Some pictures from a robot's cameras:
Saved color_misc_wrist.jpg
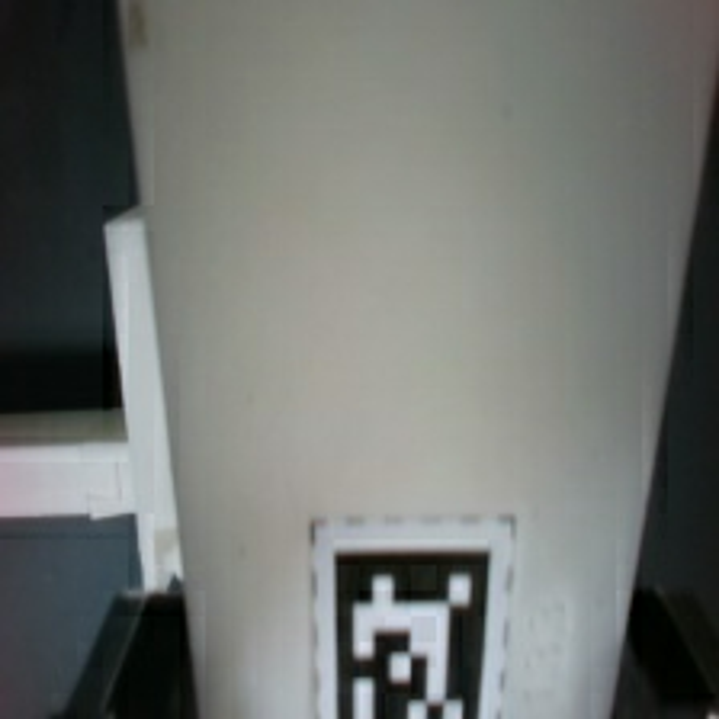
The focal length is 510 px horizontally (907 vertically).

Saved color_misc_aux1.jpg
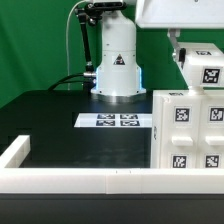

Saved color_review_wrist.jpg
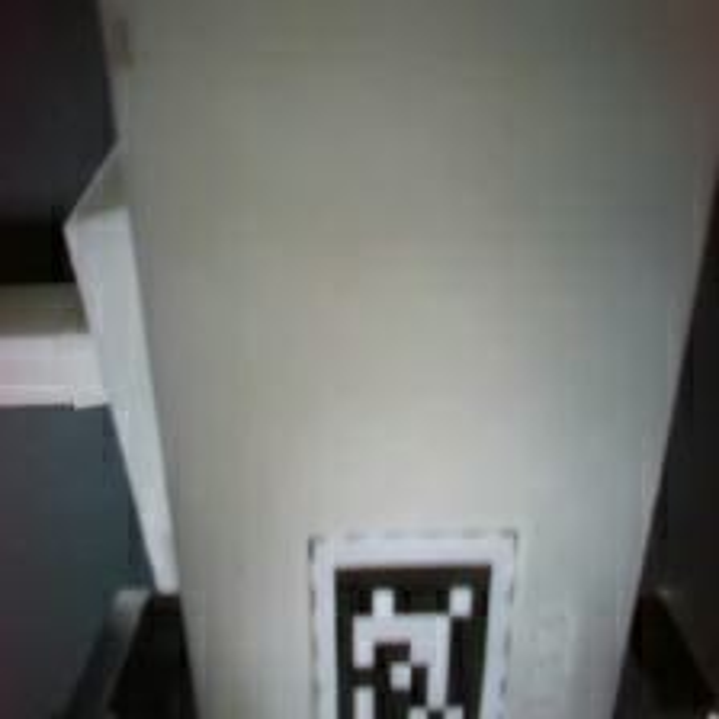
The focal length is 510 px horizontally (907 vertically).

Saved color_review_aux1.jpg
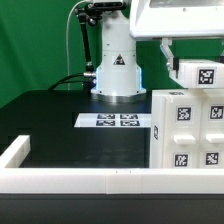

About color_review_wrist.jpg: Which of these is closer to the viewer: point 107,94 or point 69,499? Point 107,94, by the look of it.
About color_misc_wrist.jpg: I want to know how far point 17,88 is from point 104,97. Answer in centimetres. Close to 4.2 cm.
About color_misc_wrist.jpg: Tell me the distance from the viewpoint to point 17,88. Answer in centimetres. 24.3 cm from the camera.
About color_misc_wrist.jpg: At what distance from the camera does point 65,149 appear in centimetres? Maybe 24.7 cm.
